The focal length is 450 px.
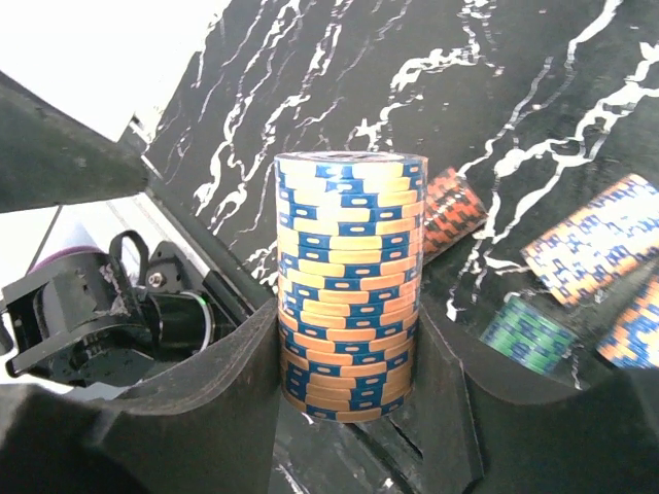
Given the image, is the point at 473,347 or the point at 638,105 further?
the point at 638,105

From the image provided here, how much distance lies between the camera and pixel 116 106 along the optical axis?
55.8 centimetres

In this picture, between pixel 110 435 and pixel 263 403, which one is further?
pixel 263 403

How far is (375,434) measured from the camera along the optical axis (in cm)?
31.5

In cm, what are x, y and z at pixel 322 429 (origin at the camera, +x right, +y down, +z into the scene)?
(-0.5, 13.7, 33.4)

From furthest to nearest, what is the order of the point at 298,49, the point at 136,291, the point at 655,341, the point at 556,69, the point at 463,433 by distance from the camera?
the point at 298,49
the point at 136,291
the point at 556,69
the point at 655,341
the point at 463,433

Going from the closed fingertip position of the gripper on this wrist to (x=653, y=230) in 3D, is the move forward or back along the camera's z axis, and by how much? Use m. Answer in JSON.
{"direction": "forward", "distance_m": 0.051}

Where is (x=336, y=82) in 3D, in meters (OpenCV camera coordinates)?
(0.006, -0.134, 0.364)

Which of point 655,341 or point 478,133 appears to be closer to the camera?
point 655,341

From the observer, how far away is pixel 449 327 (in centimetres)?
11.1

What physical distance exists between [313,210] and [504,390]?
0.182 feet

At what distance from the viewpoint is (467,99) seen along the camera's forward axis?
0.30m

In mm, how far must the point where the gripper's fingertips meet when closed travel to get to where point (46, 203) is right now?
122

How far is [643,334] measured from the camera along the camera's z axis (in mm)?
196

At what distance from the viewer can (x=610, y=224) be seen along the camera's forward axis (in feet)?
0.68

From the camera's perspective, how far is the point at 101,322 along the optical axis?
289 mm

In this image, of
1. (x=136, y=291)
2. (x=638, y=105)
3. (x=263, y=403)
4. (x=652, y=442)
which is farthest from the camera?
(x=136, y=291)

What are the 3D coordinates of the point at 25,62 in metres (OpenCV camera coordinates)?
(-0.313, -0.191, 0.477)

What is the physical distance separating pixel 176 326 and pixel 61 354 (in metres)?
0.09

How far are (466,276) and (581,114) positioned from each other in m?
0.12

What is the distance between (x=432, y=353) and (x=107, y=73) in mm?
560

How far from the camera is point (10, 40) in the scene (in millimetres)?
459

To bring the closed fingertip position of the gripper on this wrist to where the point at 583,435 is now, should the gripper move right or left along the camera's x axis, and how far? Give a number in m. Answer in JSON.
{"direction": "right", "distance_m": 0.019}

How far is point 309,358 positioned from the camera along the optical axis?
4.46 inches

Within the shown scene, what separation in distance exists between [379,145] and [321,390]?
250mm

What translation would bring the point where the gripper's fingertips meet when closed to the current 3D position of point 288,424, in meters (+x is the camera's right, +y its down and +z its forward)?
(-0.038, 0.119, 0.202)

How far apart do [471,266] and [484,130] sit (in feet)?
0.30
